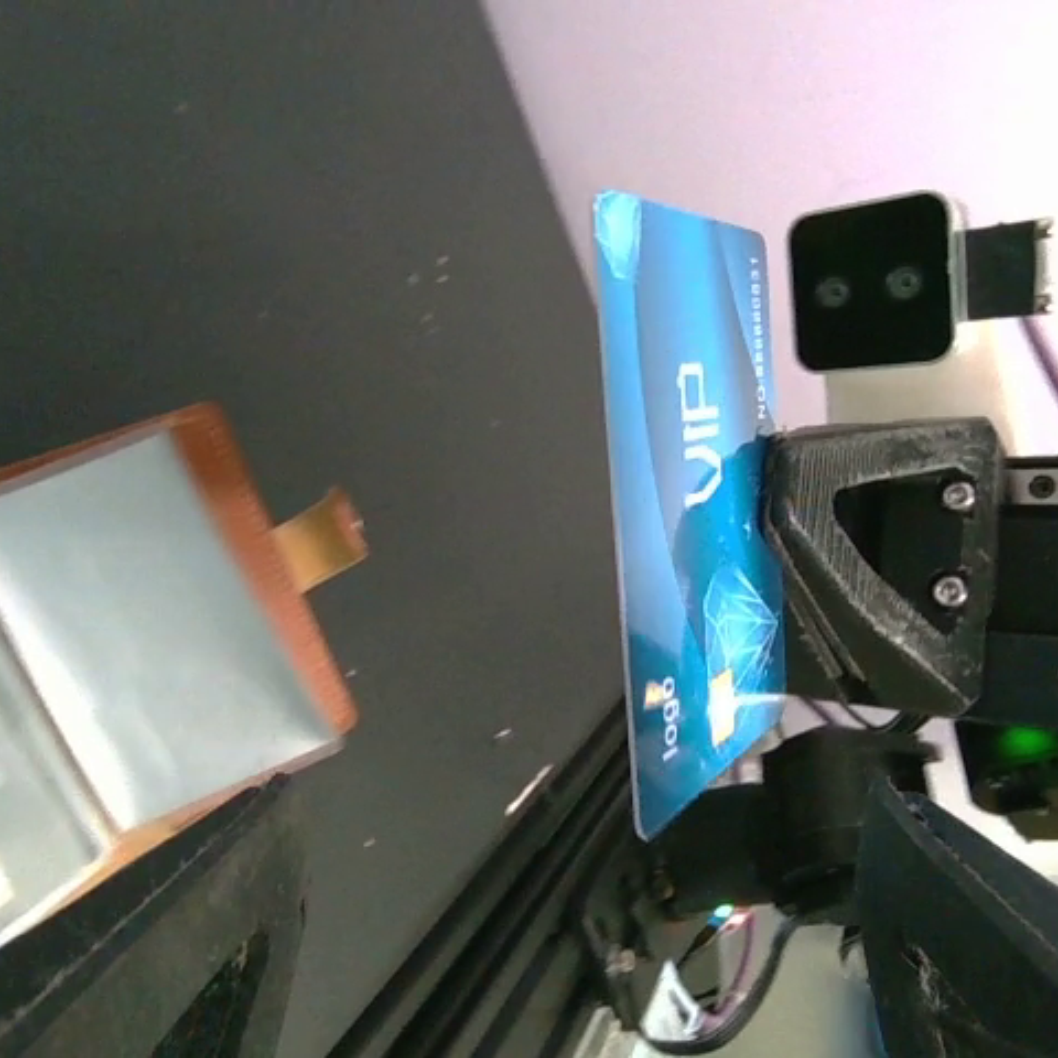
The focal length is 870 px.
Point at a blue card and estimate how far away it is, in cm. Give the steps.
Position in the image: (686, 336)
Endpoints: (677, 210), (714, 780)
Size in the image = √((714 − 677)² + (780 − 210)²) = 571 px
Physical size ≈ 8.6 cm
Distance = focal length × physical size / size in the image = 870 × 8.6 / 571 = 13.1 cm
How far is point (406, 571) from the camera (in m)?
0.368
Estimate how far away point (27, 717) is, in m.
0.203
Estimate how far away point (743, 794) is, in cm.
44.6
